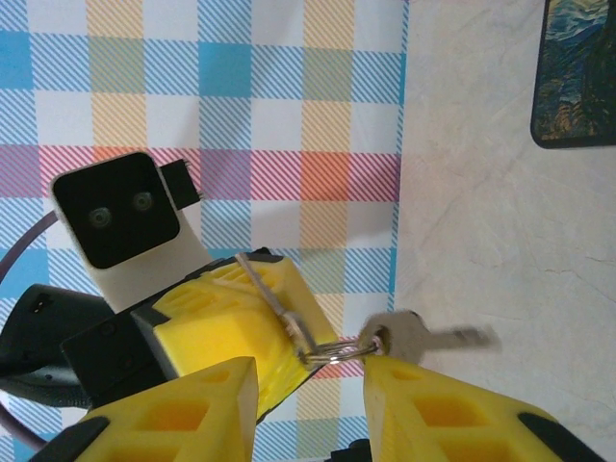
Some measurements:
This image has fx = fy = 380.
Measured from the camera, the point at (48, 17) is 591 mm away.
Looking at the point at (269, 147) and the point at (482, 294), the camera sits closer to the point at (482, 294).
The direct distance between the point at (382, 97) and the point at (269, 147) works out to 220 mm.
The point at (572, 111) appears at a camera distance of 176 mm.
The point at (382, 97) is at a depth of 672 mm.
